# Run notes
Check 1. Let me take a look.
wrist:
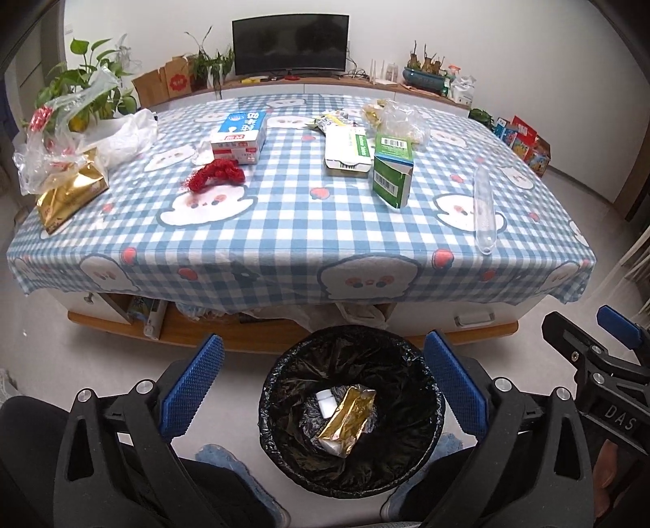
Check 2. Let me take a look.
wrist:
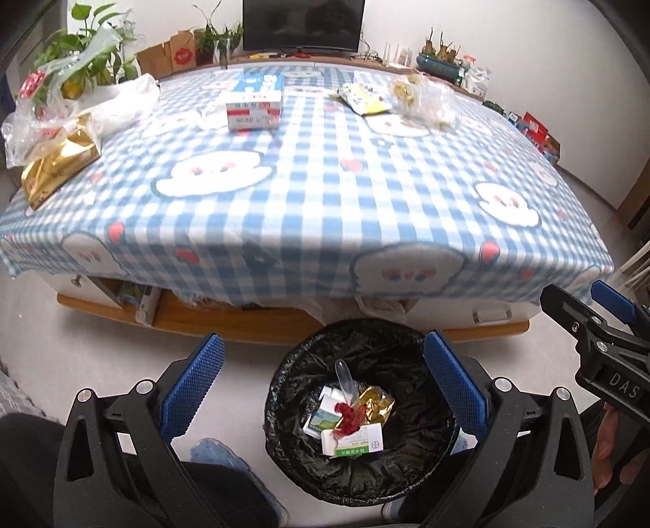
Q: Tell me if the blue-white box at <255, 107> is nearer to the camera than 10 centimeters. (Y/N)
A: N
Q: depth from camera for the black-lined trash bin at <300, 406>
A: about 38.7 centimeters
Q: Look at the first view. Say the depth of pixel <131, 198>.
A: about 28.1 centimeters
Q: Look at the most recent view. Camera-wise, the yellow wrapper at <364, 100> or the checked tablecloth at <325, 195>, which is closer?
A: the checked tablecloth
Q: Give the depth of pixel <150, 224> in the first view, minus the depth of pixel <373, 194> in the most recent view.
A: 3.7 centimeters
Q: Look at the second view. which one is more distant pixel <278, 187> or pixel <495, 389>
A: pixel <278, 187>
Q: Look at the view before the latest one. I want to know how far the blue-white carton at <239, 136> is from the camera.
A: about 29.8 centimeters
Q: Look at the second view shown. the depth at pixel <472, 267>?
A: about 20.2 centimeters
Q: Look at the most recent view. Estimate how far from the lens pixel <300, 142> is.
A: about 25.1 centimeters
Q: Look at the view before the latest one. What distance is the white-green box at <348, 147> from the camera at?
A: about 31.6 centimeters
